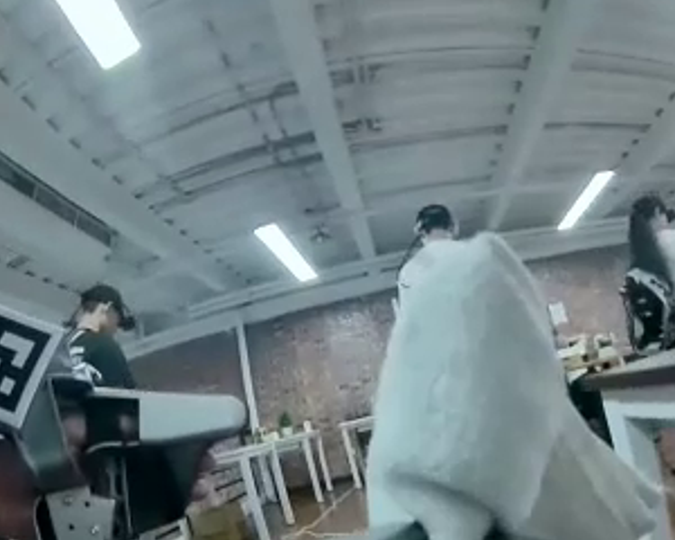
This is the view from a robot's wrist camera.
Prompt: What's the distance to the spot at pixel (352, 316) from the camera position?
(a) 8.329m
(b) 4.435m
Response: b

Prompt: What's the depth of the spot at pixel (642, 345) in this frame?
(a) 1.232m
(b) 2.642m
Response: a

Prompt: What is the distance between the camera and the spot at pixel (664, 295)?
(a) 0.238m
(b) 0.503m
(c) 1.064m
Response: c

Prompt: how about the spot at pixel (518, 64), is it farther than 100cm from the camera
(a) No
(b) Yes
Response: b

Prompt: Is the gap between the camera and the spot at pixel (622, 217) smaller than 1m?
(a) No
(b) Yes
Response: a

